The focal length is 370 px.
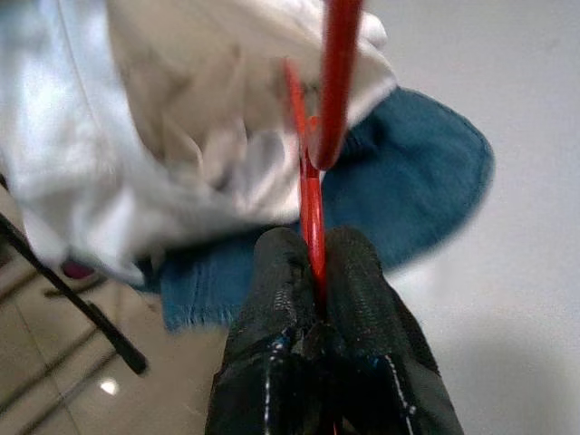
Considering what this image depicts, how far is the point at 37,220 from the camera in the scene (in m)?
0.198

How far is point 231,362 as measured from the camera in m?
0.060

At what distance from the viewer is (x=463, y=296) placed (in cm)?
18.8

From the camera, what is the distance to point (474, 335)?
0.561ft

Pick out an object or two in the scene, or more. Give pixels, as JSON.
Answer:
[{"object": "red hanger", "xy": [332, 82]}]

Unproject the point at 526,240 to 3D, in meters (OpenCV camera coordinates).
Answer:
(0.133, 0.016, 0.205)

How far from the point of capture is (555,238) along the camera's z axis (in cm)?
20.2

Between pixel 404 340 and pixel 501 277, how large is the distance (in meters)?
0.160

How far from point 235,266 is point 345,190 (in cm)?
10.0

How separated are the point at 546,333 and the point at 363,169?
0.162 metres

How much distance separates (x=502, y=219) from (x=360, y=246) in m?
0.182

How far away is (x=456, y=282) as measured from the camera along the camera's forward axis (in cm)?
19.6

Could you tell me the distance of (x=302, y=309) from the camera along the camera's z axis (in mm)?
63

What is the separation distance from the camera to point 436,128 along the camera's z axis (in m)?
0.296

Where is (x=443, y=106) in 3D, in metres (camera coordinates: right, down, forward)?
(0.133, -0.096, 0.319)

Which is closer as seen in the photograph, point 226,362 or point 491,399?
point 226,362

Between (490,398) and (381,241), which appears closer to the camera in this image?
(490,398)

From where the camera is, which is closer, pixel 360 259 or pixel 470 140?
pixel 360 259
